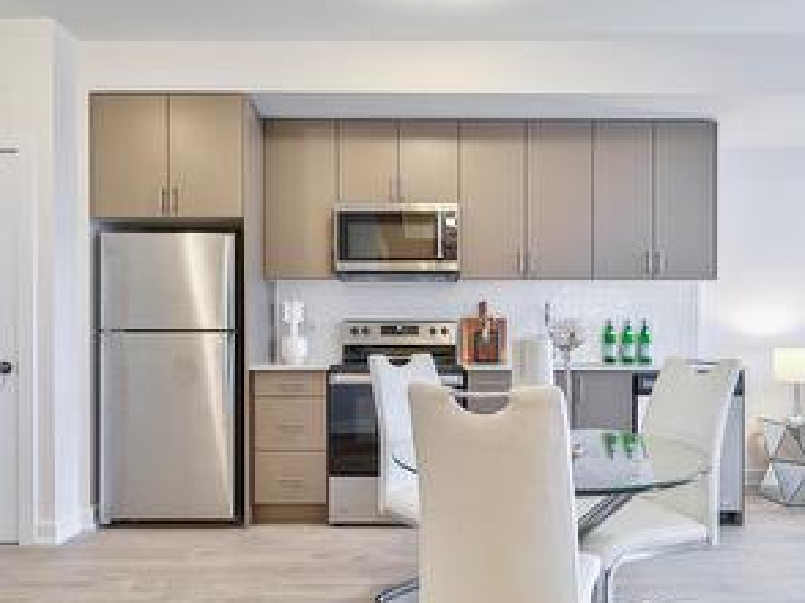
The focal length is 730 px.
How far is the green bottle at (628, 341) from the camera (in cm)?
469.5
